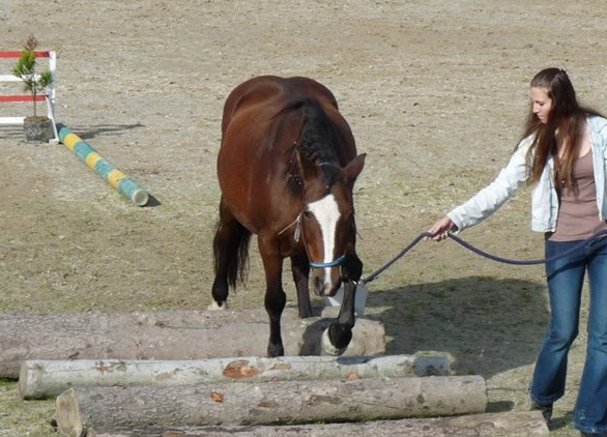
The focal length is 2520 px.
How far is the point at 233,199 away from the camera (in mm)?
17626

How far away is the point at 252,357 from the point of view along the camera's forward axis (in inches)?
587

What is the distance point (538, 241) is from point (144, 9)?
23.9 meters

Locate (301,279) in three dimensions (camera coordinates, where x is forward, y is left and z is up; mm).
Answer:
(17529, 11, -421)

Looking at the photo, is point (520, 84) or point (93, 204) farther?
point (520, 84)

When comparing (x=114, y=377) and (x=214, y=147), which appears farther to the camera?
(x=214, y=147)

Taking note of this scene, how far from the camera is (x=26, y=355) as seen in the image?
50.1ft

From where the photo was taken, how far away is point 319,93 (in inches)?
751

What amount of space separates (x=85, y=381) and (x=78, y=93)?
68.6 feet

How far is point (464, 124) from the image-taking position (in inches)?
1253

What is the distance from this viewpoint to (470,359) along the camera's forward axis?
1728 centimetres

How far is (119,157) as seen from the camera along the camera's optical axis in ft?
93.4

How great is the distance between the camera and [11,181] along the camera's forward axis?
26.0 metres

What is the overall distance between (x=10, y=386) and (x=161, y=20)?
2958 centimetres

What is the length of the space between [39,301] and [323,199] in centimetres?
583

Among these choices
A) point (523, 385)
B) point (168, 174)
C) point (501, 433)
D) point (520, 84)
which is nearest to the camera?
point (501, 433)

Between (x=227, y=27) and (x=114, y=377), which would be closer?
(x=114, y=377)

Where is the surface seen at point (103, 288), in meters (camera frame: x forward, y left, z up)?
(19.93, 1.58, -0.55)

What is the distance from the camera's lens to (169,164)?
2802 cm

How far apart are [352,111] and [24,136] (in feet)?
16.8

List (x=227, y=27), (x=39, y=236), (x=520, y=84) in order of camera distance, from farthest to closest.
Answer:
(x=227, y=27) → (x=520, y=84) → (x=39, y=236)

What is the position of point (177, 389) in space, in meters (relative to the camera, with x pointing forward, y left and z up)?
(13.57, 0.68, -0.92)

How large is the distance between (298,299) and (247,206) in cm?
100
